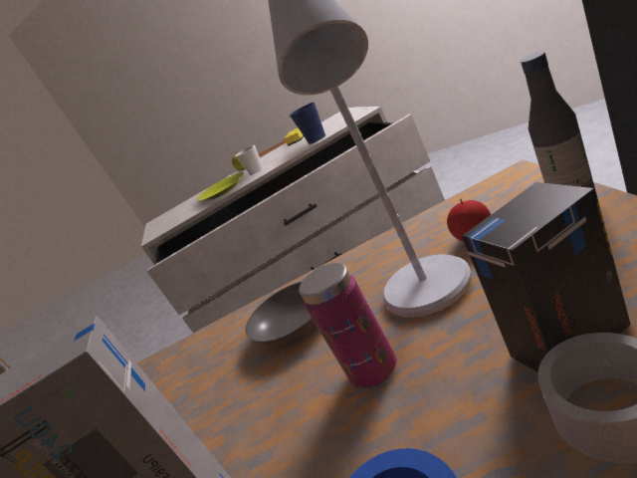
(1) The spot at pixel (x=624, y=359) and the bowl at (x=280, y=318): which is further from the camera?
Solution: Looks like the bowl at (x=280, y=318).
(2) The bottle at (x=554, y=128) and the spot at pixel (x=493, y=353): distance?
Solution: It comes to 31.0 cm.
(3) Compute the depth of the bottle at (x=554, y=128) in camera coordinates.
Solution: Roughly 60.5 cm from the viewpoint.
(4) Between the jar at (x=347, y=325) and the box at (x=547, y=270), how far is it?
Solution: 21.4 cm
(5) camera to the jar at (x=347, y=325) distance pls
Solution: It's roughly 51.4 cm from the lens.
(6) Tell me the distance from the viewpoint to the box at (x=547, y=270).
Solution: About 40.0 cm from the camera.
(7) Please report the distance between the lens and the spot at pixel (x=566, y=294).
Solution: I'd say 41.5 cm.
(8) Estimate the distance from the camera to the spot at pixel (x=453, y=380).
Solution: Depth: 50.6 cm.
